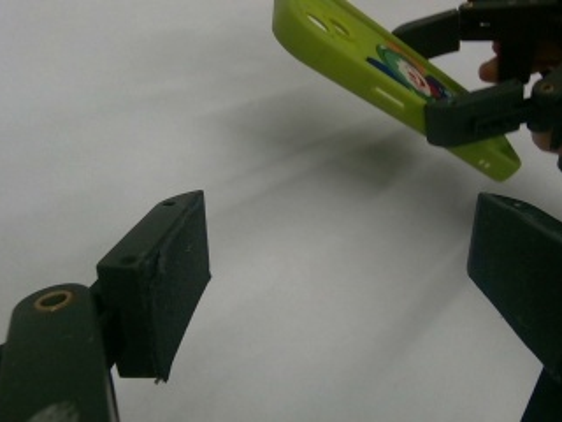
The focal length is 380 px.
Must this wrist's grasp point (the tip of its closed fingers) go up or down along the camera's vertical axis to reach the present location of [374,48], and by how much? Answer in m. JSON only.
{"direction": "up", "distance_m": 0.082}

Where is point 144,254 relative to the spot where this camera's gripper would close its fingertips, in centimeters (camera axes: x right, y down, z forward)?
(-3.9, 0.5, -4.4)

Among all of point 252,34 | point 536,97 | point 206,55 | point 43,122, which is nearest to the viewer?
point 536,97

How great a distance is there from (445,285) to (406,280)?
1.21 inches

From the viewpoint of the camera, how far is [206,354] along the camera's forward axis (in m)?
0.168

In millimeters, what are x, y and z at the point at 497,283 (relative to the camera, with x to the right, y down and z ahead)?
(52, 18, 89)

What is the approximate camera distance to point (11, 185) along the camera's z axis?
0.559 feet

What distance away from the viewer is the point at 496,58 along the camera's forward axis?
22.6 cm

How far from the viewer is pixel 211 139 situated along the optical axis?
223mm

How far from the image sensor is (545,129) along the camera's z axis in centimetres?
15.8

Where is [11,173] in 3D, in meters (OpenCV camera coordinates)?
(-0.118, -0.017, 0.173)

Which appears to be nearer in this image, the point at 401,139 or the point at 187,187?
the point at 187,187

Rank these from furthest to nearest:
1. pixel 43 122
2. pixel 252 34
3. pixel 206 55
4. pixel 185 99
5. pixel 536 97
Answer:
pixel 252 34, pixel 206 55, pixel 185 99, pixel 43 122, pixel 536 97

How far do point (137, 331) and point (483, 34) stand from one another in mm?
238

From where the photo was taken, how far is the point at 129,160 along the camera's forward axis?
197 mm

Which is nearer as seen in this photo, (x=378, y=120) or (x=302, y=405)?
(x=302, y=405)

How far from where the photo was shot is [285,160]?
23.6 centimetres

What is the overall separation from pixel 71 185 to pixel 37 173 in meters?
0.014

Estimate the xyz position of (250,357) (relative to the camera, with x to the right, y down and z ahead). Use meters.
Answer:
(-0.014, 0.067, 0.175)

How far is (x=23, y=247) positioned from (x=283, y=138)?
14.9 cm

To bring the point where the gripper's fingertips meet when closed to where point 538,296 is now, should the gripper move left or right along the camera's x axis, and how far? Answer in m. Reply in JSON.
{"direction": "right", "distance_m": 0.038}

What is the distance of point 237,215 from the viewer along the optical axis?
206mm

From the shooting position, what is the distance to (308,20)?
15.2cm

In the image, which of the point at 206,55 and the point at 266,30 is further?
the point at 266,30

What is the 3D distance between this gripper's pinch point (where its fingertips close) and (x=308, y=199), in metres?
0.118

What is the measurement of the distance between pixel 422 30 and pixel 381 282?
0.495 feet

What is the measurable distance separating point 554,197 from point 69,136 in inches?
15.15
